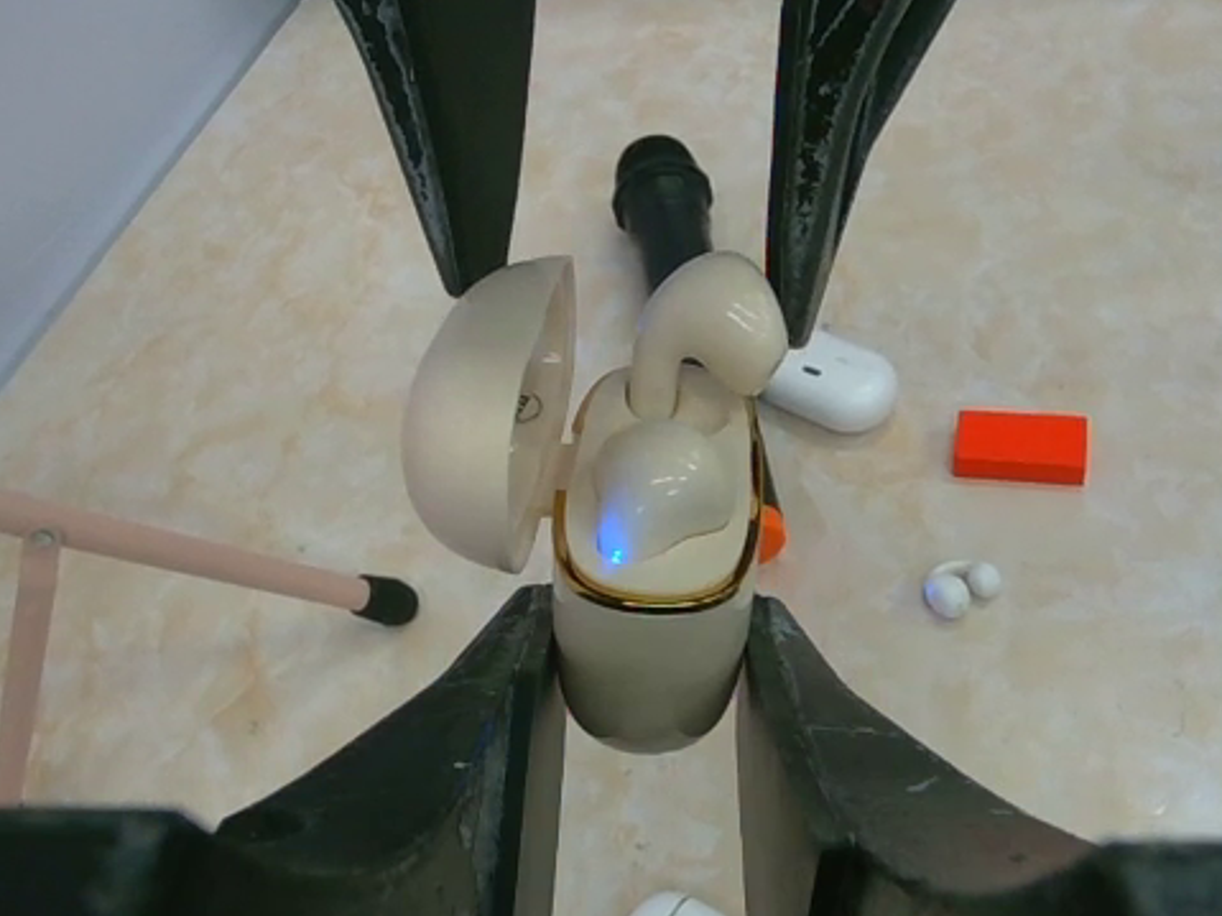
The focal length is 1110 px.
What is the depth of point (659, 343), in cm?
13.0
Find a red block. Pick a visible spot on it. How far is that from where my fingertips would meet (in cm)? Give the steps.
Where the fingertips would meet: at (645, 626), depth ≈ 14.9 cm
Red block: at (1014, 445), depth ≈ 43.7 cm
Ahead = object depth − fingertip depth = 43.7 − 14.9 = 28.8 cm
Right of the fingertips ≈ 14.6 cm
Down from the fingertips ≈ -3.4 cm
Straight-line distance = √(ahead² + right² + down²) = √(28.8² + 14.6² + (-3.4)²) = 32.5 cm
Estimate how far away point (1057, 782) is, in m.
0.37
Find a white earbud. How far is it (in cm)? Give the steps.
Position in the image: (713, 322)
Opposite edges: (633, 349), (781, 311)
Span in the image = √((781 − 633)² + (349 − 311)²) = 153 px
Real span ≈ 1.8 cm
Depth = focal length × real span / span in the image = 1110 × 1.8 / 153 = 13.1 cm
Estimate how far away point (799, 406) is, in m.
0.47
